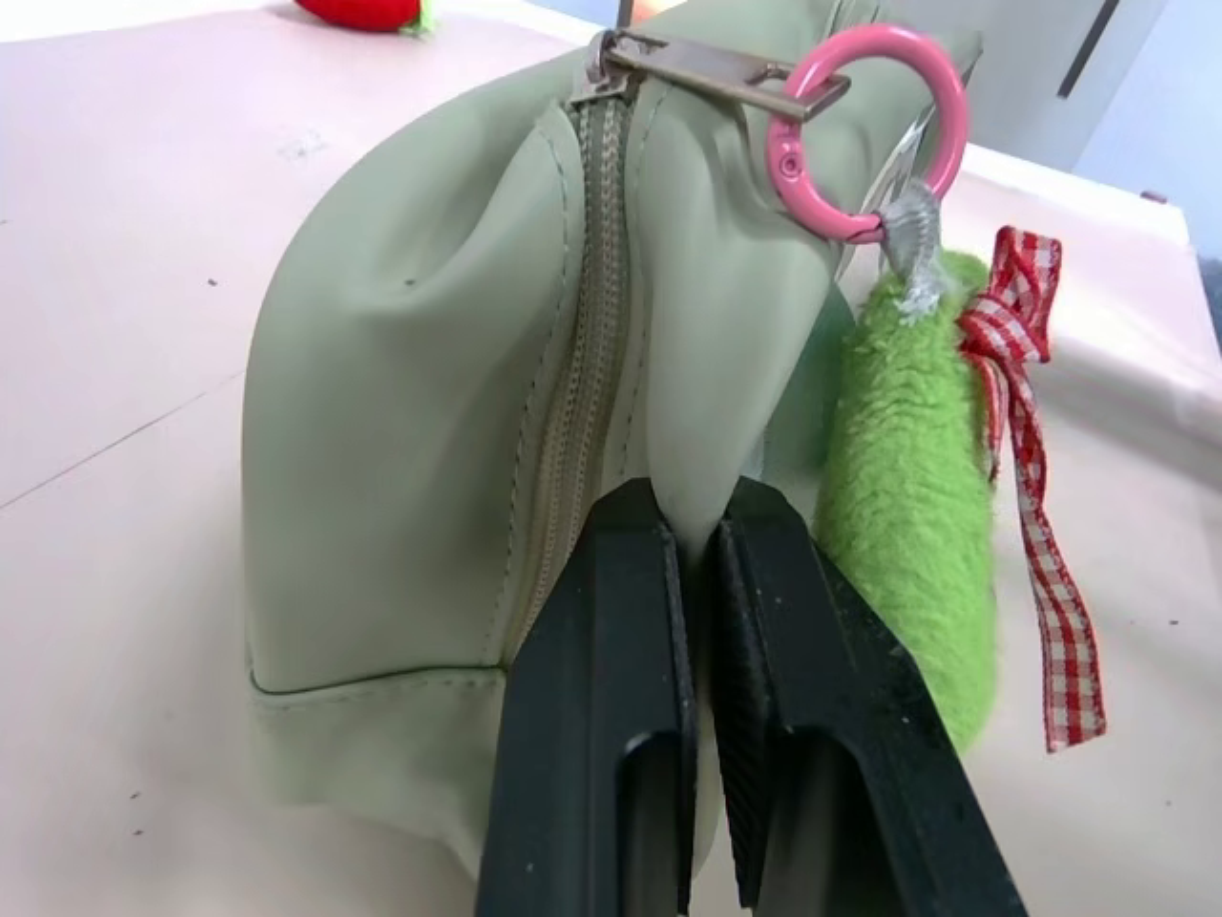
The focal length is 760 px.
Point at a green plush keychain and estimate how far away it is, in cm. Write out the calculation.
Position in the image: (948, 333)
Edge pixels: (917, 186), (971, 741)
Span in pixels = √((971 - 917)² + (741 - 186)²) = 558 px
True span ≈ 6.6 cm
Distance from the camera = focal length · true span / span in pixels = 760 · 6.6 / 558 = 9.0 cm
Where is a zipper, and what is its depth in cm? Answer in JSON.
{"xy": [566, 488], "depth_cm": 10.6}
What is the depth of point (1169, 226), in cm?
64.1
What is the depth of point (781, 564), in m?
0.07
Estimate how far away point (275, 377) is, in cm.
9.6
